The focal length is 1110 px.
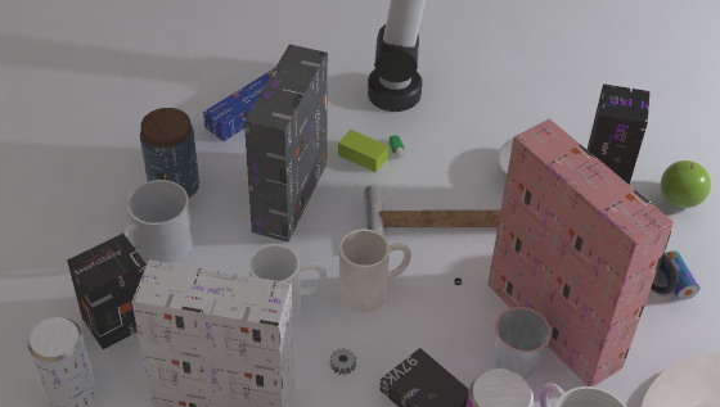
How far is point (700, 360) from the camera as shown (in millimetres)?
1449

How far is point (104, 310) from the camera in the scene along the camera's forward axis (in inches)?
54.98

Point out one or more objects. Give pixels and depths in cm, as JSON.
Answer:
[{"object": "box", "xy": [576, 249], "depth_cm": 132.2}, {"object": "cup", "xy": [522, 337], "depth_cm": 144.7}, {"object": "jar", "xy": [170, 148], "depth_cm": 154.6}]

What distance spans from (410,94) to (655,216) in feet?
1.95

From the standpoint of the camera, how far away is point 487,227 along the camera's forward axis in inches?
63.49

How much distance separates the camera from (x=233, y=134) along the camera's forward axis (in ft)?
5.67

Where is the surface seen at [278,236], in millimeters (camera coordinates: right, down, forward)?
(-117, 48, 1581)

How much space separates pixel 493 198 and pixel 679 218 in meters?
0.27

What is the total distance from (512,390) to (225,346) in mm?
335

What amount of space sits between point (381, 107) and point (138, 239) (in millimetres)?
468

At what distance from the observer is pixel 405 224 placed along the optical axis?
159.2 centimetres

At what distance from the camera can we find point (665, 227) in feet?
4.07

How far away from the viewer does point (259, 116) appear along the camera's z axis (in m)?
1.44

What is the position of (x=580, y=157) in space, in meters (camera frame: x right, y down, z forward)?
(0.257, -0.054, 1.310)

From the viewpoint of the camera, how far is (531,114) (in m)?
1.78
